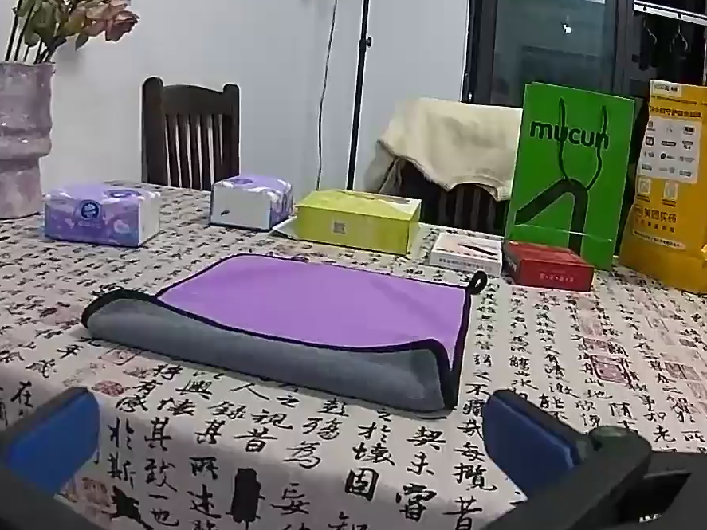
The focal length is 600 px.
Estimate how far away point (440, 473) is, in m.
0.324
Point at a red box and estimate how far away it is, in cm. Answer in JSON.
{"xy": [532, 263], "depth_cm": 71.7}
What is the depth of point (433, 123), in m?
1.708
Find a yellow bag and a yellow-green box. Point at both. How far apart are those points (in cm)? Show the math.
Yellow bag: at (687, 220), depth ≈ 74.6 cm
Yellow-green box: at (328, 216), depth ≈ 84.0 cm
Gap across the image ≈ 53.9 cm
Depth gap = 84.0 - 74.6 = 9.4 cm
Total distance = √(gap across the image² + depth gap²) = √(53.9² + 9.4²) = 54.7 cm
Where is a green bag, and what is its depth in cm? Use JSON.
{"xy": [576, 134], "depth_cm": 81.1}
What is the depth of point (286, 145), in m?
2.114
